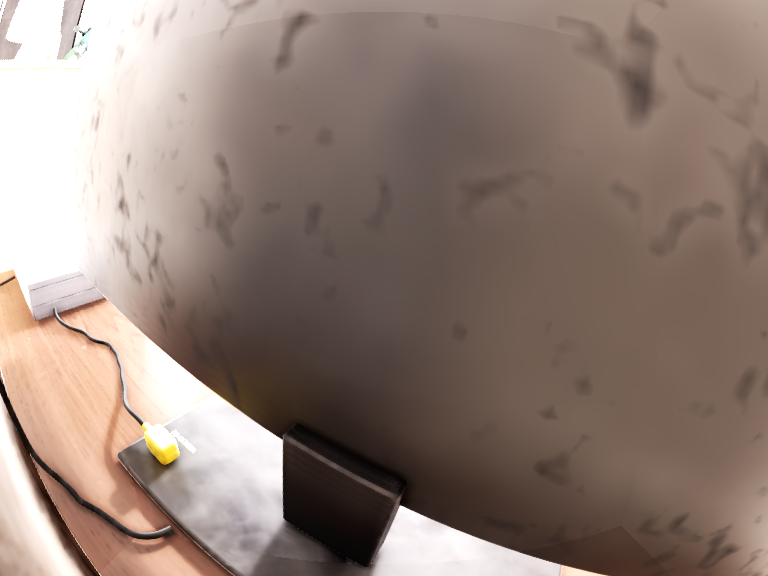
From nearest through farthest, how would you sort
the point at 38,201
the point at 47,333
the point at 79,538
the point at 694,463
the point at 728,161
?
the point at 728,161 < the point at 694,463 < the point at 79,538 < the point at 47,333 < the point at 38,201

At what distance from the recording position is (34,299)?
347 millimetres

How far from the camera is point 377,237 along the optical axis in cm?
15.0

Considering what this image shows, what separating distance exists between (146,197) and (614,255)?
305mm

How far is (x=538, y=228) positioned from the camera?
120 millimetres

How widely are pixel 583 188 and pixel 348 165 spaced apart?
0.10m

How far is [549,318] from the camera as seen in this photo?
0.13m

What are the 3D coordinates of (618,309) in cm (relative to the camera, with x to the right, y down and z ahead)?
(8.9, 0.8, 11.3)

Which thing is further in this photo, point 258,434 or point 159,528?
point 258,434

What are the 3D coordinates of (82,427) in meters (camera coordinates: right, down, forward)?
(-0.317, 0.146, 0.252)

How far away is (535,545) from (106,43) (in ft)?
1.89

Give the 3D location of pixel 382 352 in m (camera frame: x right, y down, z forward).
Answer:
(-0.001, 0.031, 0.165)

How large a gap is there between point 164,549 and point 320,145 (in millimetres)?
306

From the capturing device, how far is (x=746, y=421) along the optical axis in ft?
0.29

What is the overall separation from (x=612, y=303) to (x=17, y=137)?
1206mm

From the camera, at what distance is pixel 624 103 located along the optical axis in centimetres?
9.3

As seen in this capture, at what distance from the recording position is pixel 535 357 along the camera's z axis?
13.2 cm

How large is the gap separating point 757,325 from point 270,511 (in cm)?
33.5

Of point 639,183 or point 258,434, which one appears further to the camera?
point 258,434

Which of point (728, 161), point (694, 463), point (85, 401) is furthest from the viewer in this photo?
point (85, 401)

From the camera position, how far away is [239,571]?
0.18 meters

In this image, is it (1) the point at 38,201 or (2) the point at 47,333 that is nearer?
(2) the point at 47,333

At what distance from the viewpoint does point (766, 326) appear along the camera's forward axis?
8.1cm
